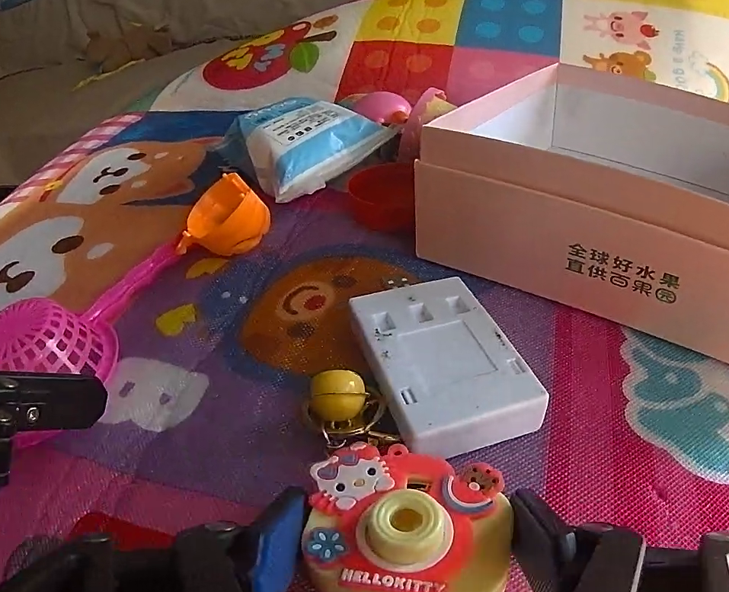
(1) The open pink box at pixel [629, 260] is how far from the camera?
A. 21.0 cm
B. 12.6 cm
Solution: A
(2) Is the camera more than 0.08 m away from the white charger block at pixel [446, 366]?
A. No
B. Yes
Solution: B
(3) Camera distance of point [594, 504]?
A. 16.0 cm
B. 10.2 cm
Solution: A
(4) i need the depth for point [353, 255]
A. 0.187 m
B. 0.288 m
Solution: B
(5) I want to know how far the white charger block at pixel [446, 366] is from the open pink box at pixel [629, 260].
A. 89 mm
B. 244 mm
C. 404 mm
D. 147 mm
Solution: A
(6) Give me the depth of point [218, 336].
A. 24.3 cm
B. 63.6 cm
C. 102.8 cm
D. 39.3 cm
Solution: A
